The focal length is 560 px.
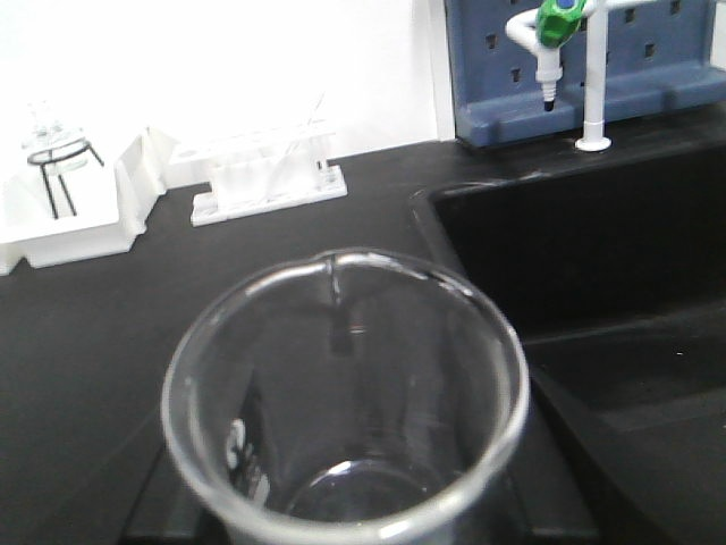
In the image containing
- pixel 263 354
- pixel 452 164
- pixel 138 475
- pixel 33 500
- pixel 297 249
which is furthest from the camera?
pixel 452 164

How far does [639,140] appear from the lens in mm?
764

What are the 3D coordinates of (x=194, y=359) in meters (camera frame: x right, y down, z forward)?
(-0.031, 0.020, 0.103)

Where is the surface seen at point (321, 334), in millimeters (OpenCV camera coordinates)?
(-9, 18, 121)

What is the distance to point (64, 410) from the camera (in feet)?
1.61

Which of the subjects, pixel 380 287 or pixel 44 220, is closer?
pixel 380 287

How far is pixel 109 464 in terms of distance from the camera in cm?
9.1

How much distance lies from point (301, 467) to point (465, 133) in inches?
30.51

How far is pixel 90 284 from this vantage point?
26.75 inches

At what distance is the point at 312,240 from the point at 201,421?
1.940 feet

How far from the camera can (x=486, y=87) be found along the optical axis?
85.5 centimetres

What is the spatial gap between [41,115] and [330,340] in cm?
74.3

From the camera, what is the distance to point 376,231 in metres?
0.68

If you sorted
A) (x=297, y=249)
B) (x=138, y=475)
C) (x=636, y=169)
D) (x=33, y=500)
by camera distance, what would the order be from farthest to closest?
(x=636, y=169) → (x=297, y=249) → (x=33, y=500) → (x=138, y=475)

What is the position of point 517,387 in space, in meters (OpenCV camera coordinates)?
(0.025, 0.022, 0.092)

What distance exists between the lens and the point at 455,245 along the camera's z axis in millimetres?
767

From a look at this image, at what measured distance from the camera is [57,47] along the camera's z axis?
0.80 m

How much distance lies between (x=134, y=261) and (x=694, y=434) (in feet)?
2.03

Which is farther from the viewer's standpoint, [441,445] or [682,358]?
[682,358]

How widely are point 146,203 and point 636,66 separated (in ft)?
2.49

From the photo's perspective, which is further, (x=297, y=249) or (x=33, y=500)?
(x=297, y=249)

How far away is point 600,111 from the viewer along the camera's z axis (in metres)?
0.75

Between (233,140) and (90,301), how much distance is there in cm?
27.8
